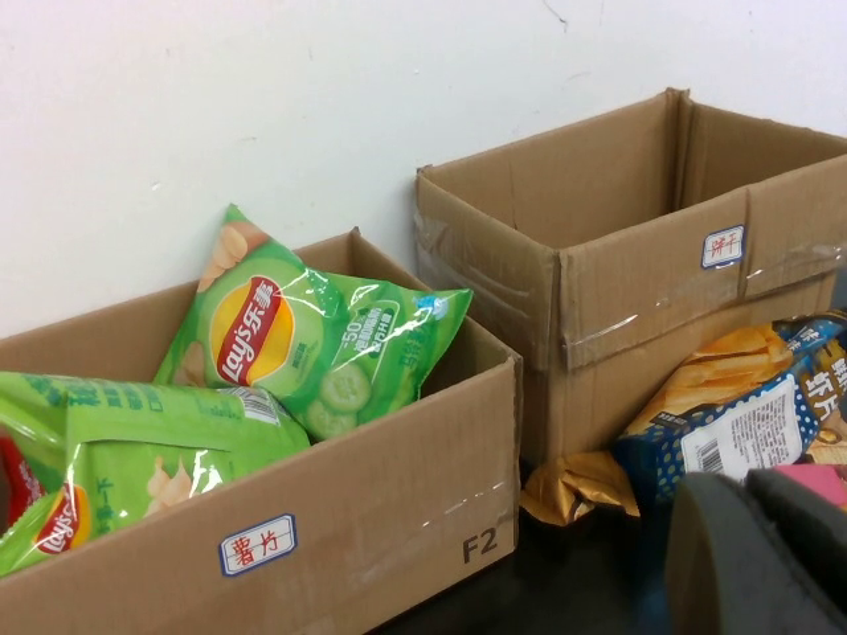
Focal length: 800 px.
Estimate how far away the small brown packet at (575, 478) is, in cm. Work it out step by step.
Actual span ≈ 4.2 cm
Edges: (573, 456), (580, 516)
Apparent span = √((580 − 573)² + (516 − 456)²) = 60 px
Depth = focal length × actual span ÷ apparent span = 800 × 4.2 ÷ 60 = 56.0 cm
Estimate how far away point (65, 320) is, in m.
0.509
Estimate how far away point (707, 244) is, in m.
0.526
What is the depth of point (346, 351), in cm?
46.9
